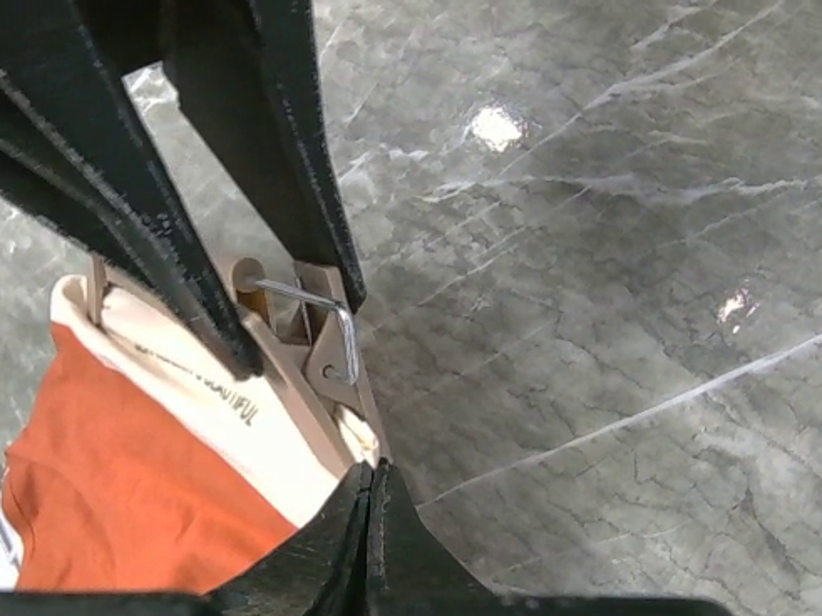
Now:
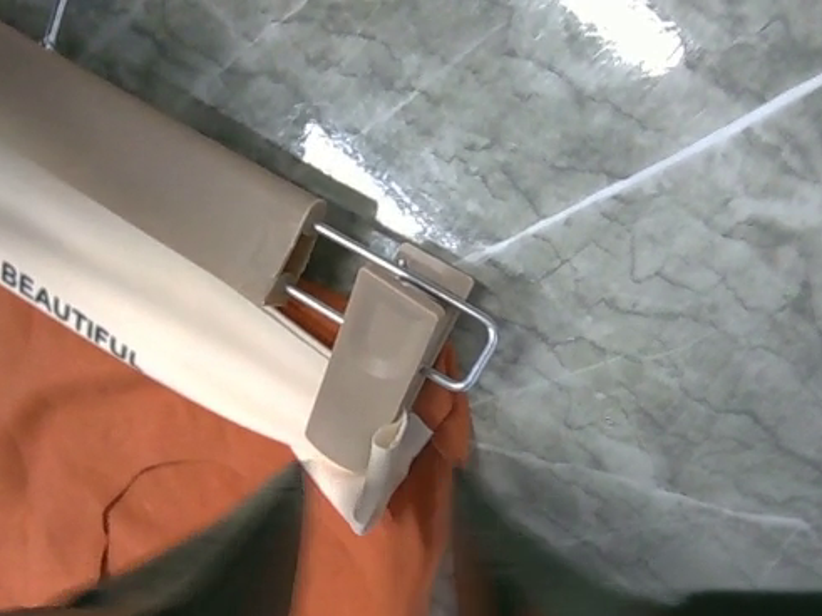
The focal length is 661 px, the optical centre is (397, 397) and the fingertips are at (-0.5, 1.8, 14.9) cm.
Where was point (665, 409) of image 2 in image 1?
[661, 574]
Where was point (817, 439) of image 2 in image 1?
[767, 602]
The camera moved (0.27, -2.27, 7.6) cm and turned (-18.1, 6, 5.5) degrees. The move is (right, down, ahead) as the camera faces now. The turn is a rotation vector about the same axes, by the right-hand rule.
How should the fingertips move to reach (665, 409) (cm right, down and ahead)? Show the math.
Match in image 1: (661, 574)
Lens distortion: small
With the camera's turn undone = (661, 574) rotated by (18.1, -6, -5.5) degrees = (582, 338)
Parallax in x = 582 − 665 = -83 px
Pixels from centre = 582 − 397 = 185 px
Depth = (focal length × move right − pixels from centre × move ahead) ÷ parallax = (661 × 0.27 − 185 × 7.6) ÷ (-83) = (178.47 − 1406) ÷ (-83) = -1227.53 ÷ (-83) = 14.8 cm
Right of the camera = (x − centre x) × depth ÷ focal length = (665 − 397) × 14.8 ÷ 661 = 6.0 cm
Down from the camera = (y − centre y) × depth ÷ focal length = (409 − 397) × 14.8 ÷ 661 = 0.3 cm
Offset = (right, down, depth) − fingertips = (6.0, 0.3, 14.8) − (-0.5, 1.8, 14.9) = (6.5, -1.5, -0.1) cm
Between the fingers? no
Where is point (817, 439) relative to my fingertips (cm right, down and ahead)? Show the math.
Match in image 1: (767, 602)
Lens distortion: small
With the camera's turn undone = (767, 602) rotated by (18.1, -6, -5.5) degrees = (676, 353)
Parallax in x = 676 − 817 = -141 px
Pixels from centre = 676 − 397 = 279 px
Depth = (focal length × move right − pixels from centre × move ahead) ÷ parallax = (661 × 0.27 − 279 × 7.6) ÷ (-141) = (178.47 − 2120.4) ÷ (-141) = -1941.93 ÷ (-141) = 13.8 cm
Right of the camera = (x − centre x) × depth ÷ focal length = (817 − 397) × 13.8 ÷ 661 = 8.8 cm
Down from the camera = (y − centre y) × depth ÷ focal length = (439 − 397) × 13.8 ÷ 661 = 0.9 cm
Offset = (right, down, depth) − fingertips = (8.8, 0.9, 13.8) − (-0.5, 1.8, 14.9) = (9.3, -0.9, -1.1) cm
Between the fingers? no
